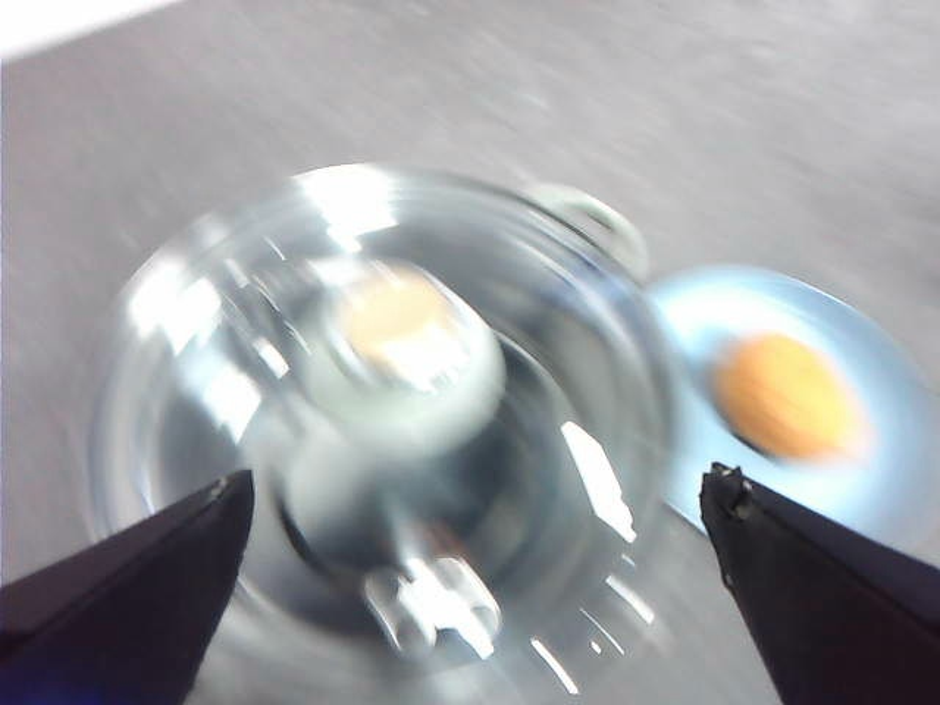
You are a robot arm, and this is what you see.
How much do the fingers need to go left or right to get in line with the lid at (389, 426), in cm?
Estimate: 3.3 centimeters left.
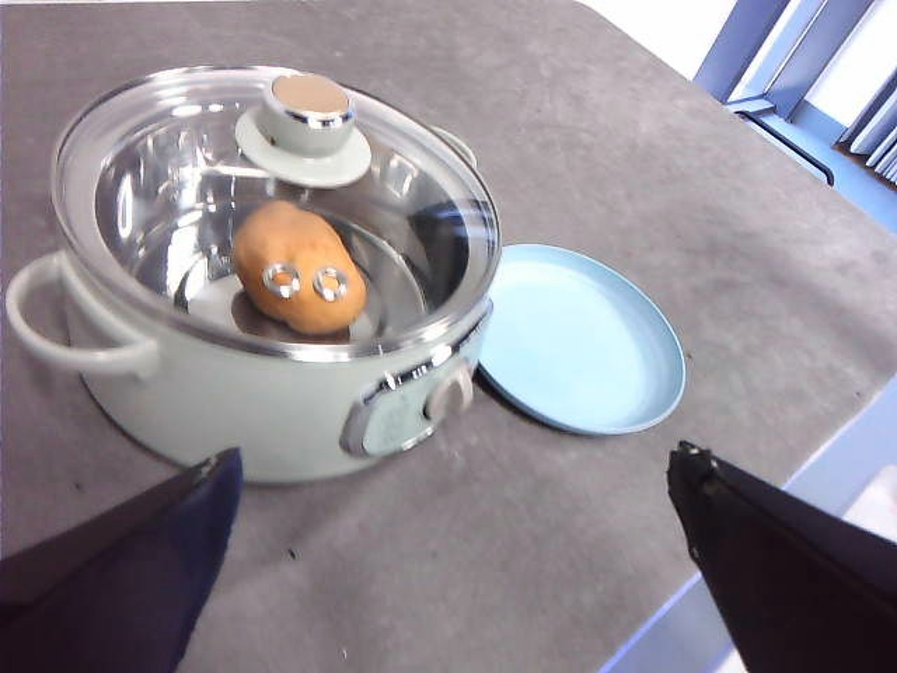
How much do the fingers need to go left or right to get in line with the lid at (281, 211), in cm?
Estimate: 11.1 centimeters left.
